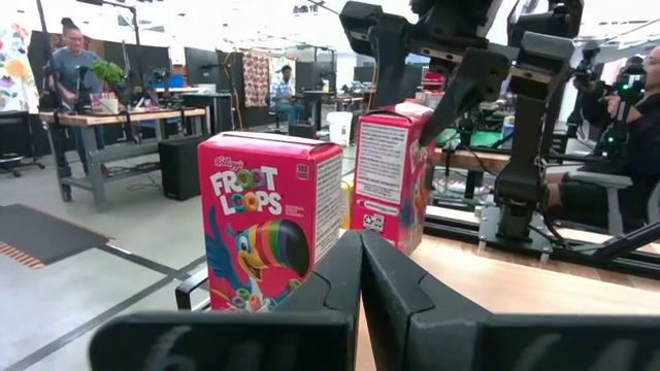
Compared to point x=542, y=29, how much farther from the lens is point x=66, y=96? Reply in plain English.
Estimated 2.472 metres.
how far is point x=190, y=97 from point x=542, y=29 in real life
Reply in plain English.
They're about 3.912 metres apart.
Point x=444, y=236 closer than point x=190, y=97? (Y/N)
Y
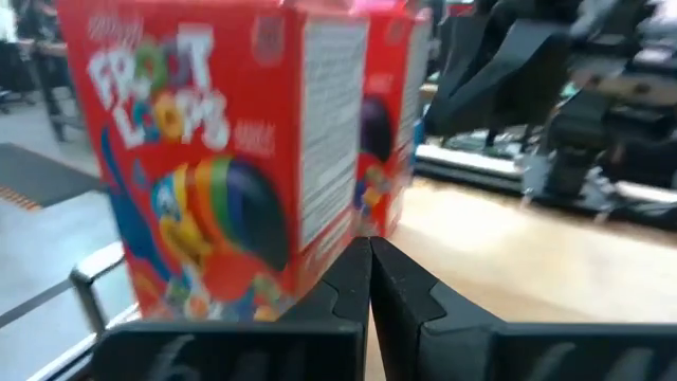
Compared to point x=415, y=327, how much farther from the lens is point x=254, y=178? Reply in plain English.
Estimated 0.022 metres.
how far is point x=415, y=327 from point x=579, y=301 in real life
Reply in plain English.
They're about 0.424 metres apart.
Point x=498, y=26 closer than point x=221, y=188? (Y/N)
N
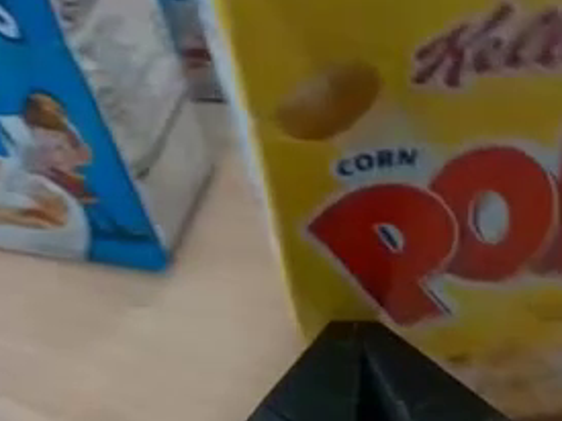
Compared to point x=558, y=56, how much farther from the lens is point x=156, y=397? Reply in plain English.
Estimated 0.092 metres.
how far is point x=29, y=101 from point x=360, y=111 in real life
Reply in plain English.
They're about 0.093 metres apart.
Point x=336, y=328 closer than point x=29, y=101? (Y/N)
Y
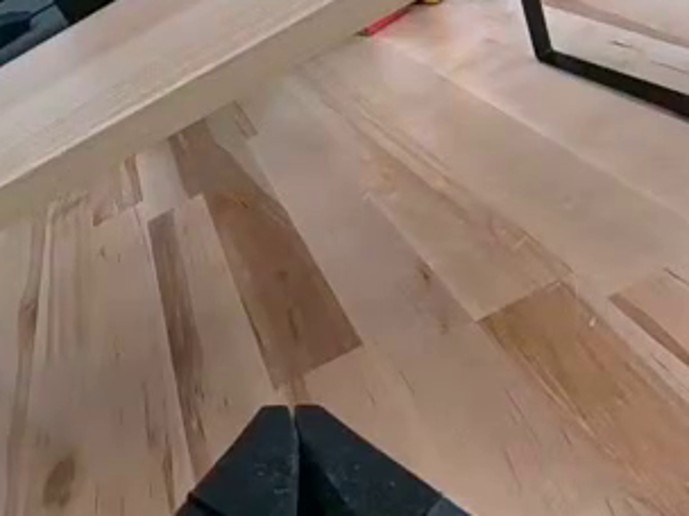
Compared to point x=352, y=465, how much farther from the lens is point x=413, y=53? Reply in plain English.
Estimated 0.482 metres.
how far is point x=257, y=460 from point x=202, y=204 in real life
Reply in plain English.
They're about 0.427 metres apart.
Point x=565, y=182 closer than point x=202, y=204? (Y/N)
Y
